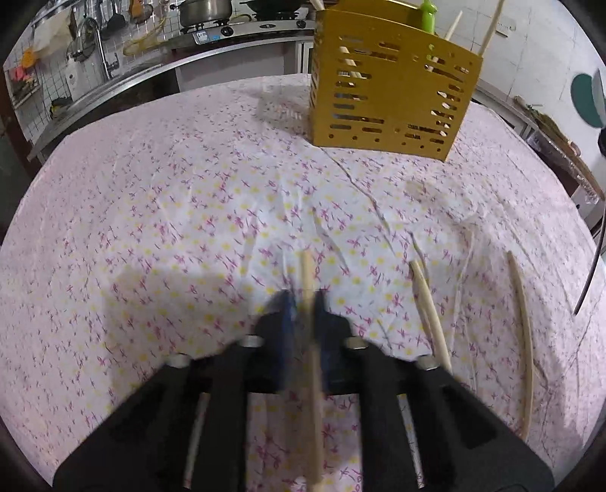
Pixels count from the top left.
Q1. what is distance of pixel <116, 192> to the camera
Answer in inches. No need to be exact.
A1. That's 6 in.

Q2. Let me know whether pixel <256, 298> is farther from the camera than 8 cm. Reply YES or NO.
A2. YES

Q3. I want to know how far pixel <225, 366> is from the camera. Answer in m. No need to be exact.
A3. Roughly 0.06 m from the viewpoint.

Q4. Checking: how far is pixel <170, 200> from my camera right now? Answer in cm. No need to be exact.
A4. 16 cm from the camera.

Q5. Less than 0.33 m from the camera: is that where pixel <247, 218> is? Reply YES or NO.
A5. YES

